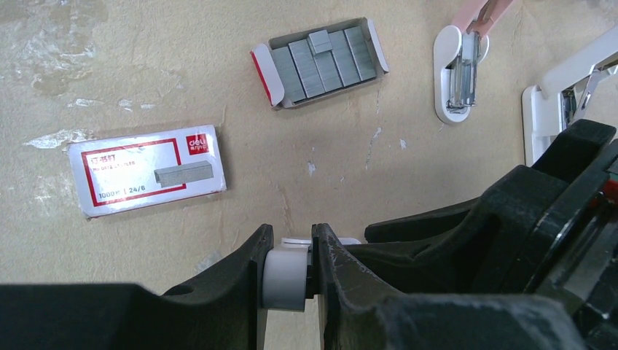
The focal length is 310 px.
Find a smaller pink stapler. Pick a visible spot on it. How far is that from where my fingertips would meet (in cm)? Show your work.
Where the fingertips would meet: at (297, 231), depth ≈ 14.8 cm
Smaller pink stapler: at (462, 40), depth ≈ 21.1 cm
Ahead = object depth − fingertip depth = 21.1 − 14.8 = 6.3 cm
Right of the fingertips ≈ 10.9 cm
Down from the fingertips ≈ -11.8 cm
Distance = √(ahead² + right² + down²) = √(6.3² + 10.9² + (-11.8)²) = 17.3 cm
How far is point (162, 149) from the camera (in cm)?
15.9
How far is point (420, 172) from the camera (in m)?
0.230
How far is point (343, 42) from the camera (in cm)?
20.0
